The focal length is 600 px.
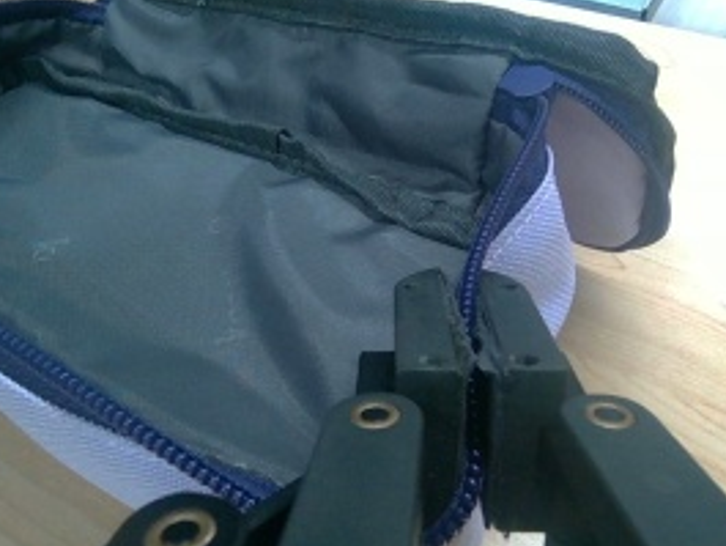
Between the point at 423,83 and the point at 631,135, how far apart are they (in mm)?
61

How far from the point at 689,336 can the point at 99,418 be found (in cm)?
19.4

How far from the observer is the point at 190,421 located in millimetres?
105

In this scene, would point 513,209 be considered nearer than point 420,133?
Yes

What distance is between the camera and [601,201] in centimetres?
18.6

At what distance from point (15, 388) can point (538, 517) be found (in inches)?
3.43

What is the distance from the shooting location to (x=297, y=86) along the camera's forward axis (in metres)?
0.20

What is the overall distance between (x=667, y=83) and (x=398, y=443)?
327 millimetres

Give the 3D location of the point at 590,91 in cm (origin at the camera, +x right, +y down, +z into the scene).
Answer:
(6.2, -4.9, 15.9)

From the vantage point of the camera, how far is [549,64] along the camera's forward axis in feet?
0.53

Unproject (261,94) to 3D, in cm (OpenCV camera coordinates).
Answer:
(-3.4, -6.0, 20.4)

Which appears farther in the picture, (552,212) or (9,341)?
(552,212)

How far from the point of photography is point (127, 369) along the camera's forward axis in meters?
0.12

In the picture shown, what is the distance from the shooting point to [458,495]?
0.249 ft

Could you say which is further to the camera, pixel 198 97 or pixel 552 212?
pixel 198 97

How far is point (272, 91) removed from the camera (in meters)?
0.20

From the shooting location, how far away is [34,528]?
18.1 centimetres

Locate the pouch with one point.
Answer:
(168, 270)
